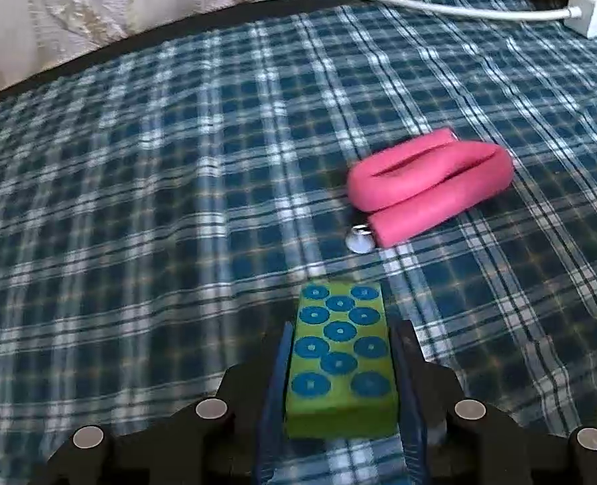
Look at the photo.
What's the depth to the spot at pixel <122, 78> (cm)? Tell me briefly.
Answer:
The spot at pixel <122, 78> sits about 29.1 cm away.
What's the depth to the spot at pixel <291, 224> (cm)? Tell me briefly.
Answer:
The spot at pixel <291, 224> sits about 18.4 cm away.
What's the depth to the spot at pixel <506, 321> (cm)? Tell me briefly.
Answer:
The spot at pixel <506, 321> sits about 14.3 cm away.
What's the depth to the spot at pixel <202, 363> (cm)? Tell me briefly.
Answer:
The spot at pixel <202, 363> sits about 14.9 cm away.
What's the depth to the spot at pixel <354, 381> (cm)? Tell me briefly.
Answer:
The spot at pixel <354, 381> sits about 10.4 cm away.
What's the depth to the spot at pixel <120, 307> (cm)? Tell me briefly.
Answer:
The spot at pixel <120, 307> sits about 16.8 cm away.
